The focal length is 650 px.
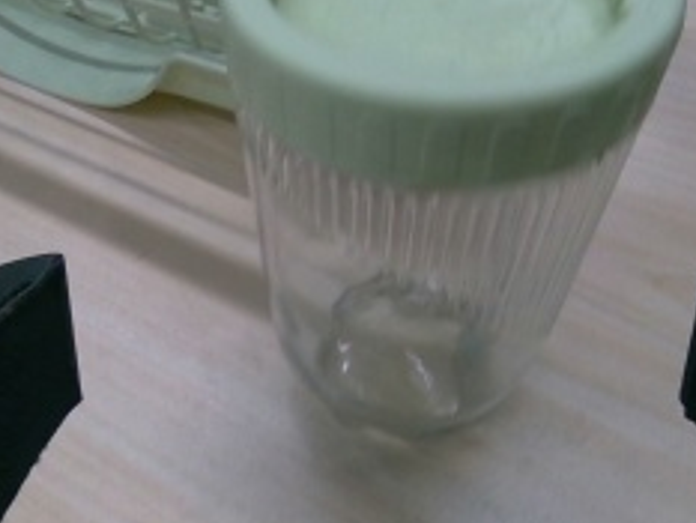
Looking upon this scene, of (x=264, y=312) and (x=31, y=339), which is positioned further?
(x=264, y=312)

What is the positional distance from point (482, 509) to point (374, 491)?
1.22 inches

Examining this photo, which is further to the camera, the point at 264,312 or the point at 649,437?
the point at 264,312

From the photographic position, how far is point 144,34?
25.6 cm

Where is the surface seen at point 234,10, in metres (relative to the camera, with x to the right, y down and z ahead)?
(-0.018, -0.040, 0.102)

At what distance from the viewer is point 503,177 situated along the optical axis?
3.88 inches

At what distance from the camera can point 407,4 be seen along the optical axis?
4.62 inches

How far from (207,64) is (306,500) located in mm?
156

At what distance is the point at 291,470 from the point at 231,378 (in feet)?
0.122

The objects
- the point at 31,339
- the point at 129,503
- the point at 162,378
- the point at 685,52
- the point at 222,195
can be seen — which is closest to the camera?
the point at 31,339

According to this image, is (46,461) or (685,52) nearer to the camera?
(46,461)

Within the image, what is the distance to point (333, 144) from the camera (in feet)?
0.327

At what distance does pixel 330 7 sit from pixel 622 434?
15.9 cm

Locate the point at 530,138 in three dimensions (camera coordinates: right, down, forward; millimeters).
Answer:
(26, -18, 94)

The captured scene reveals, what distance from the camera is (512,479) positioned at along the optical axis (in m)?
0.196

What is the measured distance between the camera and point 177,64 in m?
0.244

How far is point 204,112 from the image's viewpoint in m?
0.294

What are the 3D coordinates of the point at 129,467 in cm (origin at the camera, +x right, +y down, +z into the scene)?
(-6.7, 6.3, 19.8)

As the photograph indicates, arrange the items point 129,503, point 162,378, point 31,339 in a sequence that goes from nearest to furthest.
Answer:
point 31,339 → point 129,503 → point 162,378

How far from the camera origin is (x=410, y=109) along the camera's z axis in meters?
0.090

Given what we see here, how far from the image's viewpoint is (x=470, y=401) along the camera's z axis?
19.8 centimetres

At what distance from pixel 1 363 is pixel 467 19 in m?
0.092
